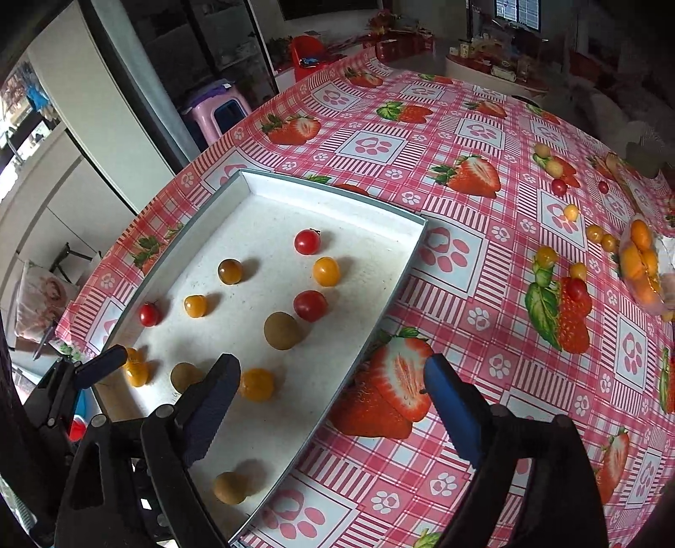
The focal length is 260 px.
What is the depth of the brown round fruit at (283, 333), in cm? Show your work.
Physical span ≈ 2.6 cm
Endpoints: (270, 315), (292, 346)
Span in the image = √((292 − 270)² + (346 − 315)²) = 38 px
Distance = focal length × physical span ÷ span in the image = 260 × 2.6 ÷ 38 = 17.8 cm
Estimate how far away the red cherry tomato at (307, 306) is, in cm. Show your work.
Physical span ≈ 2.3 cm
Endpoints: (297, 314), (324, 296)
Span in the image = √((324 − 297)² + (314 − 296)²) = 32 px
Distance = focal length × physical span ÷ span in the image = 260 × 2.3 ÷ 32 = 18.7 cm
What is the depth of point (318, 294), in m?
0.181
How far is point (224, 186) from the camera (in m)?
0.247
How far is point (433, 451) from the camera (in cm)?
13.9
